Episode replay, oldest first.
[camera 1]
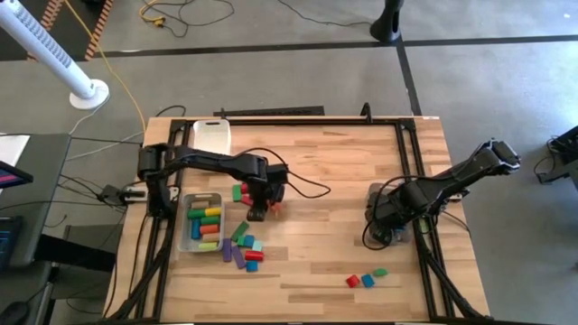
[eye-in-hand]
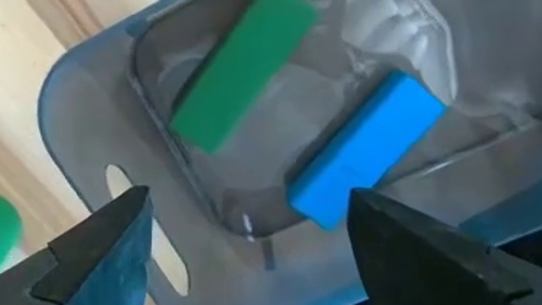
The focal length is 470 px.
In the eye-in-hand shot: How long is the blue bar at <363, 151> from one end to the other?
3 in
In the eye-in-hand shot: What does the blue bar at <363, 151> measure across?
1 in
